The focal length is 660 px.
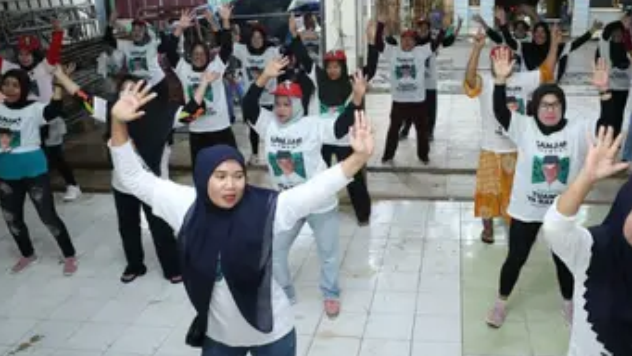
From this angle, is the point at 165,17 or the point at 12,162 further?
the point at 165,17

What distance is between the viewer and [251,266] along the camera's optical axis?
2.48 m

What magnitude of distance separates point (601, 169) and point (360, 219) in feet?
12.5

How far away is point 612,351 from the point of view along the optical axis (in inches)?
89.7

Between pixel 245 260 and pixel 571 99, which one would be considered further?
pixel 571 99

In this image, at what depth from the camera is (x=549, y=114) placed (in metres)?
3.71

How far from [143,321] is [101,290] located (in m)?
0.66

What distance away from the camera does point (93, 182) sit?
24.1 ft

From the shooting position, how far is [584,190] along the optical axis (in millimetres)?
2178

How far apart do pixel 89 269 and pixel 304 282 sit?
1746 millimetres

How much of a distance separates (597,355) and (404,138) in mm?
6062

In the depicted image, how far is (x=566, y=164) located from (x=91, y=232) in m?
4.19

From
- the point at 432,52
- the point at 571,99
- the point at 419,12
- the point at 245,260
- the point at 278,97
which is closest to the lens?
the point at 245,260

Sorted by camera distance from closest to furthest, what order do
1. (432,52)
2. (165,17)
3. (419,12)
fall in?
(432,52) < (165,17) < (419,12)

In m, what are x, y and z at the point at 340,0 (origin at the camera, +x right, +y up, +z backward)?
(0.22, 1.60, -5.87)

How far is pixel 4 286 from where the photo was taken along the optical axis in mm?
5055

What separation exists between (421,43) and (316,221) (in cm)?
351

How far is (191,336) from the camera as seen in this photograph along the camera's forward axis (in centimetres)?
269

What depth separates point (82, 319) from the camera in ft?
14.9

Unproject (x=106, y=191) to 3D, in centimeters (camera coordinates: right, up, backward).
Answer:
(-223, -14, -705)

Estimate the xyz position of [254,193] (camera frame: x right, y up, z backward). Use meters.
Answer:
(-0.24, -0.06, -2.56)

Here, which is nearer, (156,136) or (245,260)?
(245,260)

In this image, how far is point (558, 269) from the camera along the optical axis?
4.05 metres
